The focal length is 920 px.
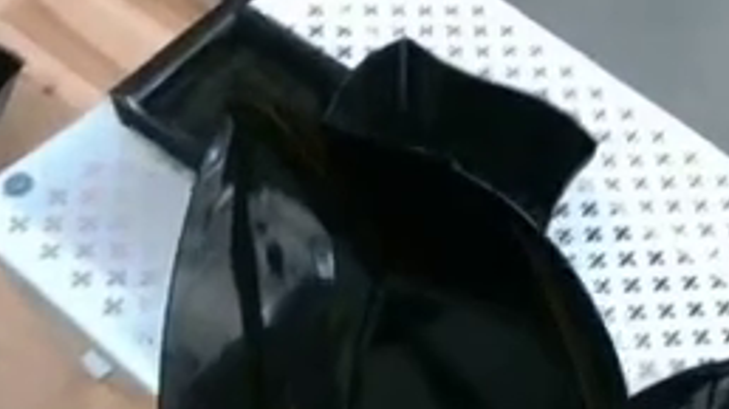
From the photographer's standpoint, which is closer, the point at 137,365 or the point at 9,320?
the point at 137,365

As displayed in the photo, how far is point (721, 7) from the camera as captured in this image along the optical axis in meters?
1.83

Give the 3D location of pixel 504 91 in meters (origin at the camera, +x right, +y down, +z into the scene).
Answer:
(0.051, -0.040, 0.333)

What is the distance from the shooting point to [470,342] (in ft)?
0.44

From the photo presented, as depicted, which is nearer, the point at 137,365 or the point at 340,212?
the point at 340,212

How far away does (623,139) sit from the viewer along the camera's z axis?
0.36 metres

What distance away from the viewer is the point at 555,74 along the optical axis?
0.39m

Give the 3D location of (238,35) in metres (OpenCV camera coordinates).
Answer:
(-0.044, -0.062, 0.368)

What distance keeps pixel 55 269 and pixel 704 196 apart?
239 millimetres

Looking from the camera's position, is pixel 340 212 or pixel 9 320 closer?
pixel 340 212

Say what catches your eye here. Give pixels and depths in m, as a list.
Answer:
- wavy-rimmed black plate (374, 396): 0.140 m

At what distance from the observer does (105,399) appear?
1.521 feet

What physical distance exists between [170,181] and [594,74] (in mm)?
174

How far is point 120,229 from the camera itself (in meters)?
0.35

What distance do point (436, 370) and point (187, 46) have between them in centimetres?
25.3

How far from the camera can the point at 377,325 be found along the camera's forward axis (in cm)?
14.2

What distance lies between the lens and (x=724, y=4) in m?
1.84

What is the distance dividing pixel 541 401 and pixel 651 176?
0.817 ft
